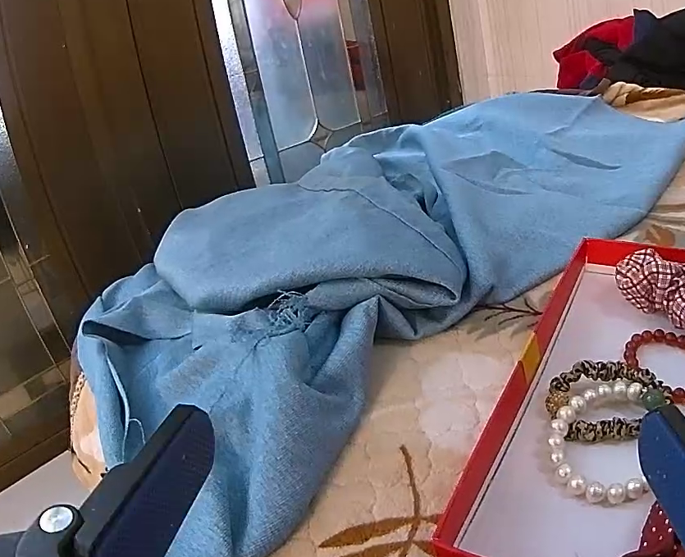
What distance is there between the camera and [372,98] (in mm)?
1087

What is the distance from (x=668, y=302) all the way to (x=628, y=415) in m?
0.09

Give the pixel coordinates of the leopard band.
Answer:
[584, 375]

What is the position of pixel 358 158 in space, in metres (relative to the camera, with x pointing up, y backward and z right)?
(0.144, -0.597, 0.018)

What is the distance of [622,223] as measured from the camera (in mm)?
396

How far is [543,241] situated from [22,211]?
80.0 cm

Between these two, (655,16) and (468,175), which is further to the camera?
(655,16)

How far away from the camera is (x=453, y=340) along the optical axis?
1.063ft

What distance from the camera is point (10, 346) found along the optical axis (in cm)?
78.4

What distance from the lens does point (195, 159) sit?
2.925 ft

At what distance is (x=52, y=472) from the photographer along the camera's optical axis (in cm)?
73.5

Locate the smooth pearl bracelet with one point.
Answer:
[576,453]

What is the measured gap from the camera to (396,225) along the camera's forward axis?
0.38 meters

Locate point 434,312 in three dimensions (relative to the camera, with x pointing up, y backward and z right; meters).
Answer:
(-0.023, -0.333, 0.061)

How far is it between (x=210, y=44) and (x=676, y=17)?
830mm

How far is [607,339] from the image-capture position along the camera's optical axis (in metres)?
0.28

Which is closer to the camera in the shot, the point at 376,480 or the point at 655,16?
the point at 376,480

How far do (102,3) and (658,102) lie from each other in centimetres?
90.5

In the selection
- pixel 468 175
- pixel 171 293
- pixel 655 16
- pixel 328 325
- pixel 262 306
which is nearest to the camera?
pixel 328 325
